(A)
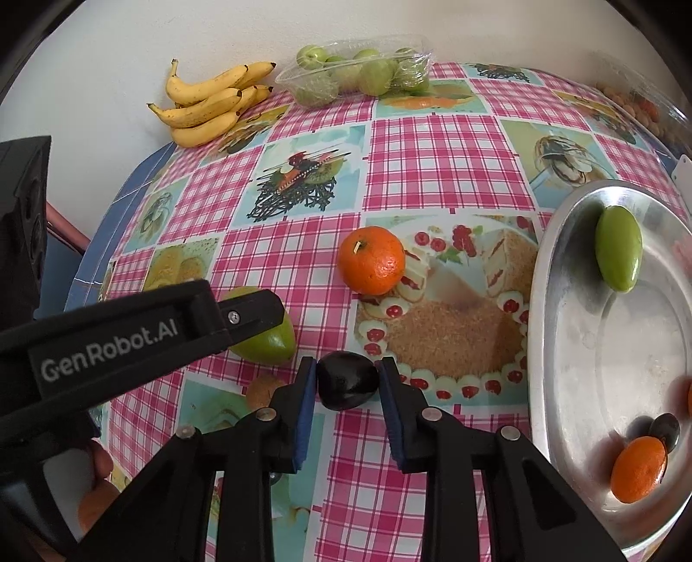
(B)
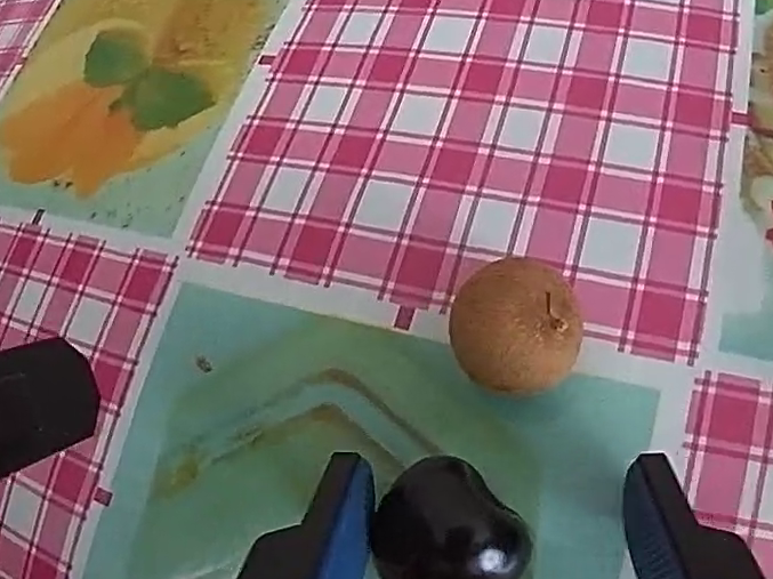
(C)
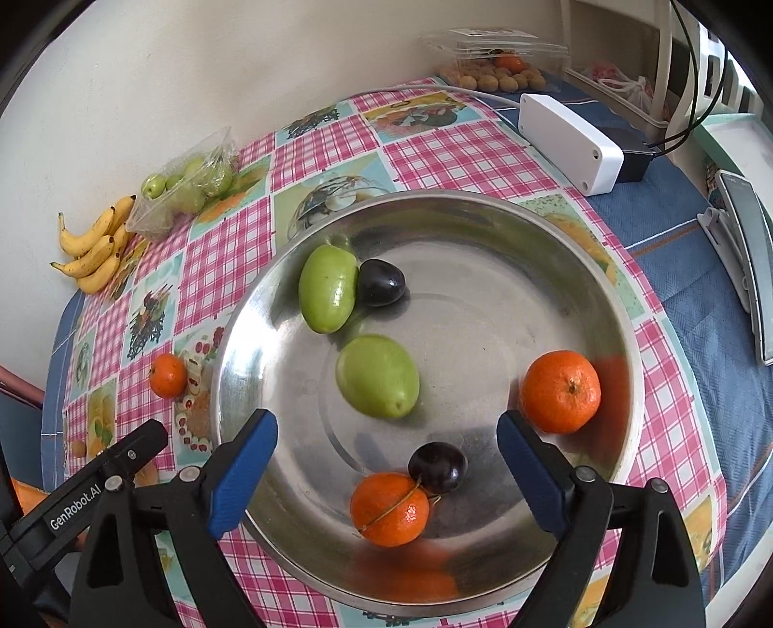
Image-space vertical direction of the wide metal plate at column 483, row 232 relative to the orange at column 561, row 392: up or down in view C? up
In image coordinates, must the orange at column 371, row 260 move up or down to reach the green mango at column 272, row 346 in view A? down
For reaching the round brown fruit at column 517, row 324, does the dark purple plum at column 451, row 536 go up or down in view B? up
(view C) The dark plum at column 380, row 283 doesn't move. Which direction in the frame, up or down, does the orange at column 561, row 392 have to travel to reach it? up
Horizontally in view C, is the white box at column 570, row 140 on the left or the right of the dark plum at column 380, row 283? right
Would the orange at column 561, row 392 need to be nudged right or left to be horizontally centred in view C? left
